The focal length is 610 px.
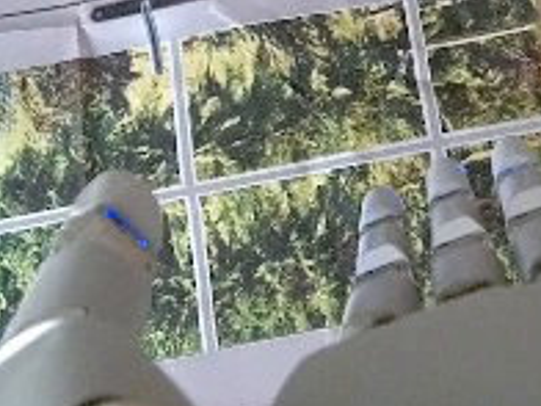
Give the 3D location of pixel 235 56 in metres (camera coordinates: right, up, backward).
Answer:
(-0.025, 0.111, -0.506)

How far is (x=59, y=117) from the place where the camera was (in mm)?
535

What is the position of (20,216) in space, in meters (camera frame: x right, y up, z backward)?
(-0.192, -0.006, -0.537)

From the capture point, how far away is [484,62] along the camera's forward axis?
47.5 centimetres

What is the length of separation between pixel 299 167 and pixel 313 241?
2.19 inches

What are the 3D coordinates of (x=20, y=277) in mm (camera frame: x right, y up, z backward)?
(-190, -50, -538)

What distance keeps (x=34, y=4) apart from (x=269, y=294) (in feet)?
0.978

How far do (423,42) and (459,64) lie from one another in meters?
0.034

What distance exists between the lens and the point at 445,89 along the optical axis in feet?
1.574

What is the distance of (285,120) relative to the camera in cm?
49.9

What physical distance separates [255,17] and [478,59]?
187 millimetres

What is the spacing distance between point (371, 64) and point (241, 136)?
0.118 m

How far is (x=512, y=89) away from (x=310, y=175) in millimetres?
177

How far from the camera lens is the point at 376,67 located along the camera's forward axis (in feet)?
1.602

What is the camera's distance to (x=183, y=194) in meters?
0.513

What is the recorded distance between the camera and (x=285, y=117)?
0.499 m

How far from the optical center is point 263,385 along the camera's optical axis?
0.500 m

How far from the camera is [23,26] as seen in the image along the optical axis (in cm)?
54.6
